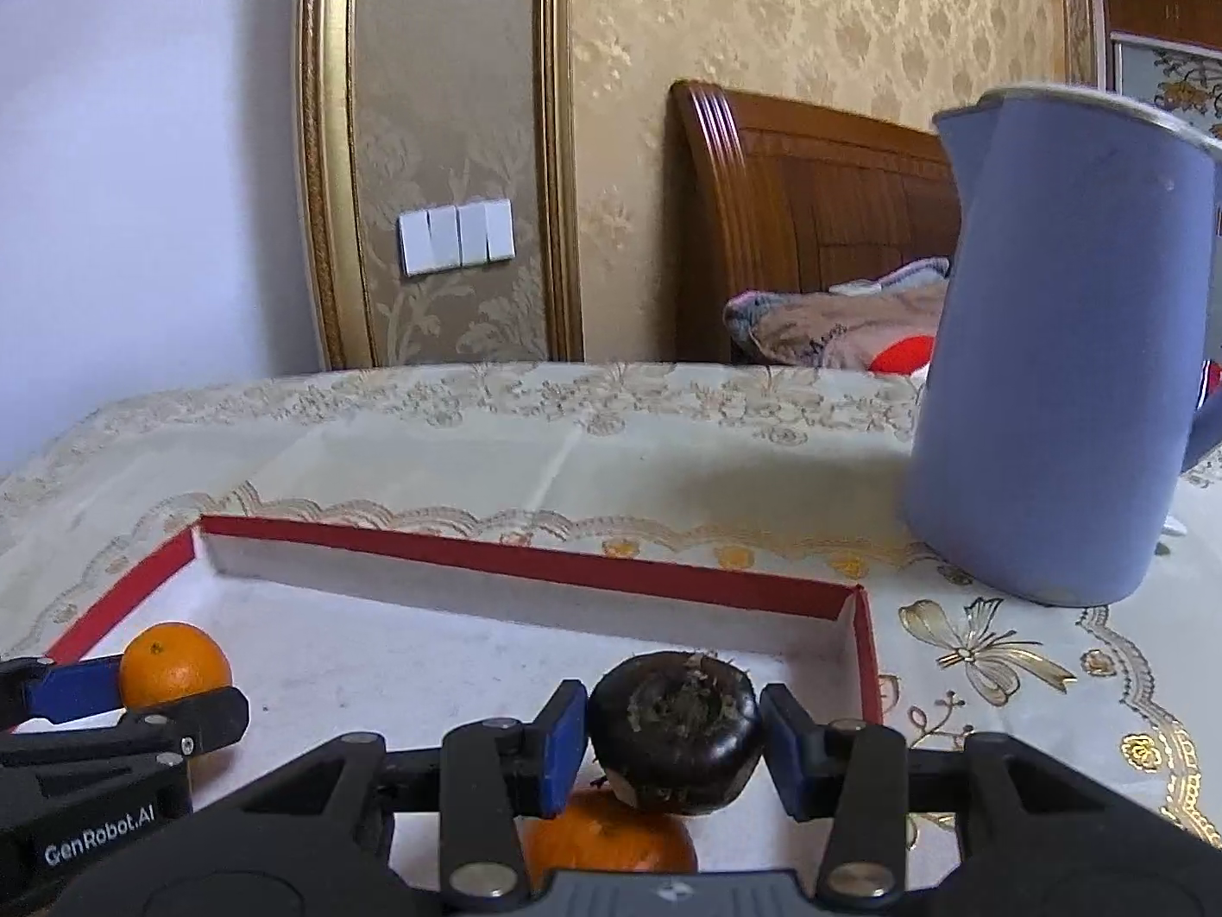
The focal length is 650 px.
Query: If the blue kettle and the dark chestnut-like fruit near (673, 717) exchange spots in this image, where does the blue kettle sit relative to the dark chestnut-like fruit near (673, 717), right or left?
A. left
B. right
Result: A
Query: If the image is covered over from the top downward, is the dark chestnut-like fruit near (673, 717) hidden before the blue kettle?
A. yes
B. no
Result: B
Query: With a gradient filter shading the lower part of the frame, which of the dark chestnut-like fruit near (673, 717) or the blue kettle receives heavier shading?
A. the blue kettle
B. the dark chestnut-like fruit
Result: B
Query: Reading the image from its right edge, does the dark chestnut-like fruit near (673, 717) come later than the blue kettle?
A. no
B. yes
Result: B
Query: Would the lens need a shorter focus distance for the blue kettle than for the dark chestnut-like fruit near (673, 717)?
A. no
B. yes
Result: A
